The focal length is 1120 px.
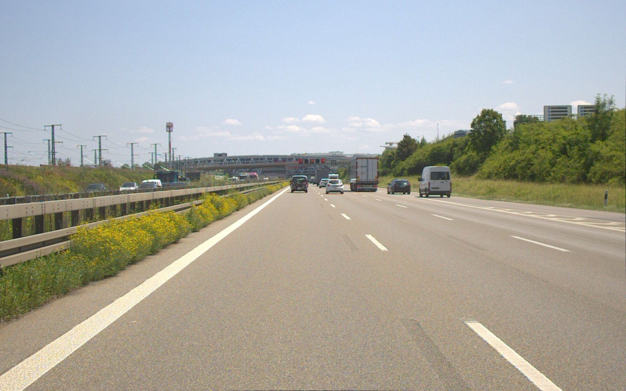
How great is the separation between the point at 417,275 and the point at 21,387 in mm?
9766

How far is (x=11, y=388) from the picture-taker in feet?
25.8

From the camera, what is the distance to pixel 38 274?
13.5 metres

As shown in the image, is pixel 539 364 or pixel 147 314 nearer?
pixel 539 364

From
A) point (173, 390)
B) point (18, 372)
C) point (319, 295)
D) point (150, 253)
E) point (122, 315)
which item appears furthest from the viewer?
point (150, 253)

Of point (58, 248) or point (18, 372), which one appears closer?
point (18, 372)

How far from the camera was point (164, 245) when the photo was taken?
21650mm

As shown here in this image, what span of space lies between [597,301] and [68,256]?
7227mm

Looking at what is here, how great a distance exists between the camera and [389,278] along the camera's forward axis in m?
16.4

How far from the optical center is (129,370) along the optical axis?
28.3ft

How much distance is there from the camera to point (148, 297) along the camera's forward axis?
44.9ft

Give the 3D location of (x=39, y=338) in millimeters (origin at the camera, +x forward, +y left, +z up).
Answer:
(10157, 2465, -1325)

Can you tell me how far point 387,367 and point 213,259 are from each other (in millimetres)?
11061

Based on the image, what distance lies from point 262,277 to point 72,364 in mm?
7746

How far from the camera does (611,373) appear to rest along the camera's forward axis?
854cm

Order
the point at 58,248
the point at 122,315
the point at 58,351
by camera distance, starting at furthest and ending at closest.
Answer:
the point at 58,248 > the point at 122,315 > the point at 58,351

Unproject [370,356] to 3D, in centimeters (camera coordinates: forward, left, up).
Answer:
(935, -50, -137)

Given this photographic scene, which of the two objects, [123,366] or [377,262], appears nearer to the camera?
[123,366]

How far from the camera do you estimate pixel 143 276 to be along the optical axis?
16.4 m

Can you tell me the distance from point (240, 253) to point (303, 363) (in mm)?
12649

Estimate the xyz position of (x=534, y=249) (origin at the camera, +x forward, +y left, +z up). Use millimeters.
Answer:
(22987, -4593, -1190)

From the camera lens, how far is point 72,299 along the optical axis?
13434mm

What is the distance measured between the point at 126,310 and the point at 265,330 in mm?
2256
